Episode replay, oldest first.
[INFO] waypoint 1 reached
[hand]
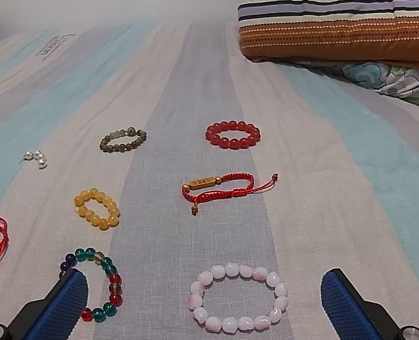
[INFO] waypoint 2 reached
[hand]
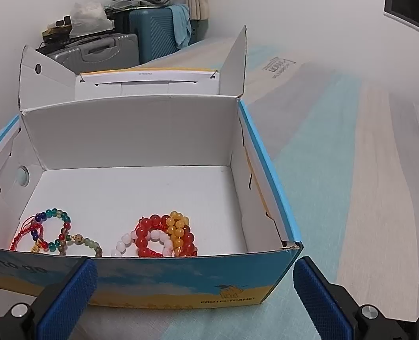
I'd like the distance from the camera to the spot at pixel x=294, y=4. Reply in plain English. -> Looks like 99.2cm.
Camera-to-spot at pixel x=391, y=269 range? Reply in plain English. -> Depth: 24.7cm.
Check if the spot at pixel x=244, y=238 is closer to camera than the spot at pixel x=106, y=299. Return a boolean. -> False
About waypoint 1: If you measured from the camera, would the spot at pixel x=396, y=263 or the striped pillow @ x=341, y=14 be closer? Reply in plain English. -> The spot at pixel x=396, y=263 is closest.
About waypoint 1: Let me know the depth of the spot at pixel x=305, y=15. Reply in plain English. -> Its depth is about 72.2cm.
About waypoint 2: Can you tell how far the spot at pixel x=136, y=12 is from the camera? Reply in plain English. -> About 93.2cm.
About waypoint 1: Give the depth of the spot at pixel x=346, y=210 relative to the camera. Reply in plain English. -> Around 29.0cm.
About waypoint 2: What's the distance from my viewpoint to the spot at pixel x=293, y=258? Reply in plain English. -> The spot at pixel x=293, y=258 sits about 16.0cm away.
